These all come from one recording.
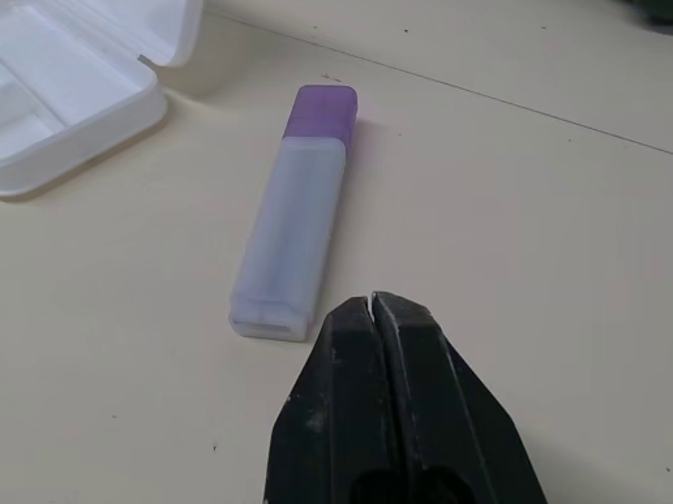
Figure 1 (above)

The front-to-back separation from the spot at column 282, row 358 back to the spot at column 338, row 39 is 12.2 cm.
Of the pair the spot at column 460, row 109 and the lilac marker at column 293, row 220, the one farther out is the spot at column 460, row 109.
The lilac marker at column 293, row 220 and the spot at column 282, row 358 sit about 4.8 cm from each other.
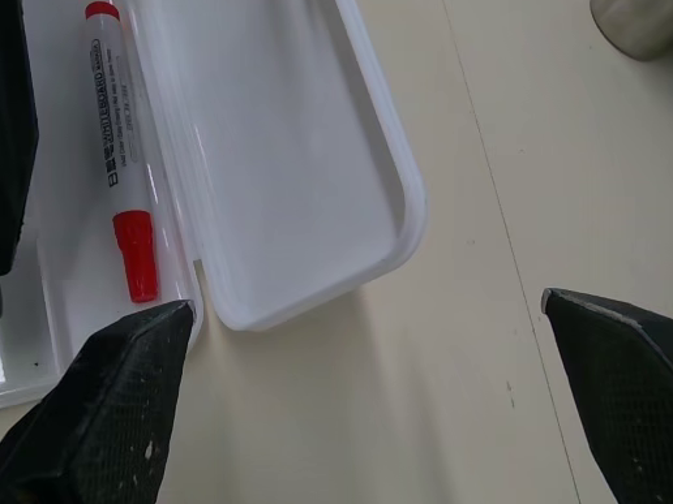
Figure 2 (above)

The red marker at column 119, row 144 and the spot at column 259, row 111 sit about 6.1 cm from each other.
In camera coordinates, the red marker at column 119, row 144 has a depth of 19.0 cm.
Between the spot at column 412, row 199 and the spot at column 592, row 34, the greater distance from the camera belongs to the spot at column 592, row 34.
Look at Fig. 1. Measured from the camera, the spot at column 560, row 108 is 22.9 cm away.
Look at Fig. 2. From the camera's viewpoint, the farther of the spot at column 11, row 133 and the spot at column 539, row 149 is the spot at column 539, row 149.
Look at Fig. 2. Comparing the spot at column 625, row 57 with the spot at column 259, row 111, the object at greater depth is the spot at column 625, row 57.
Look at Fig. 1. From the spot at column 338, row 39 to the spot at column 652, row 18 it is 16.7 cm.
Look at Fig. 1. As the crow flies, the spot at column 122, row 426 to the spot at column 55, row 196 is 10.2 cm.
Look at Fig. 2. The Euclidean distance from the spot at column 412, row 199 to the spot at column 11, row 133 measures 10.3 cm.
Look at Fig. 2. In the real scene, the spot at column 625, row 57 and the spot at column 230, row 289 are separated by 35.1 cm, point to point.
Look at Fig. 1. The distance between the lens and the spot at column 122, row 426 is 13.9 cm.
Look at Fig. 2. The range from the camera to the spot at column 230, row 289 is 17.9 cm.
